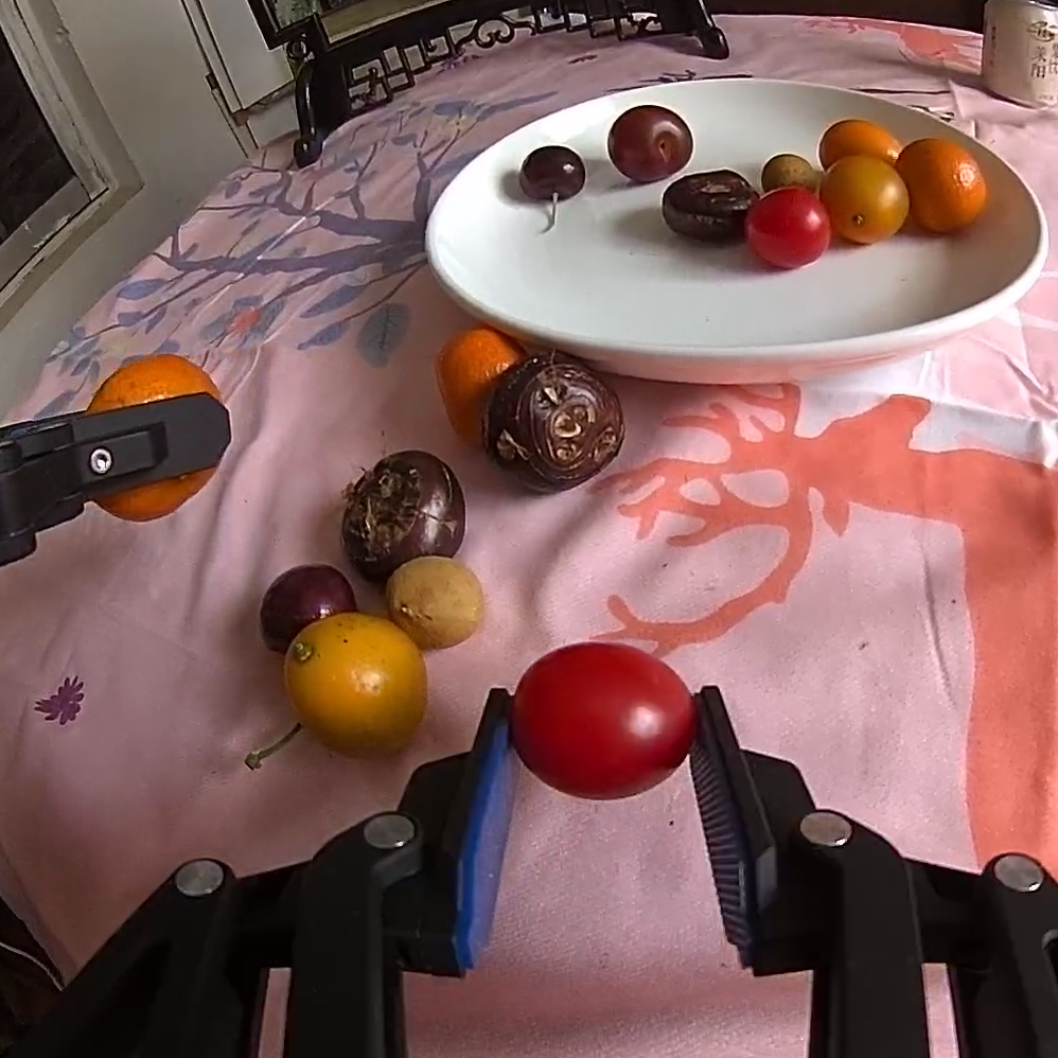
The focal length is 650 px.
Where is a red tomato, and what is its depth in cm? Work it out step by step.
Pixel: (603, 719)
Opposite edges: (511, 720), (694, 720)
Apparent size = 694 - 511 = 183 px
Actual size: about 3.1 cm
Depth = focal length * actual size / apparent size = 650 * 3.1 / 183 = 11.0 cm
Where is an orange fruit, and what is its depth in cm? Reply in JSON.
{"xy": [945, 182], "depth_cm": 20.4}
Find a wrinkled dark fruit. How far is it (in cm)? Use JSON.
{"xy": [408, 504], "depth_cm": 17.6}
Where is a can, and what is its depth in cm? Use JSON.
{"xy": [1009, 49], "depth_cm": 30.1}
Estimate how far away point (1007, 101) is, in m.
0.33
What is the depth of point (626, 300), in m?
0.23
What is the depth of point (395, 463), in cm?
18.1
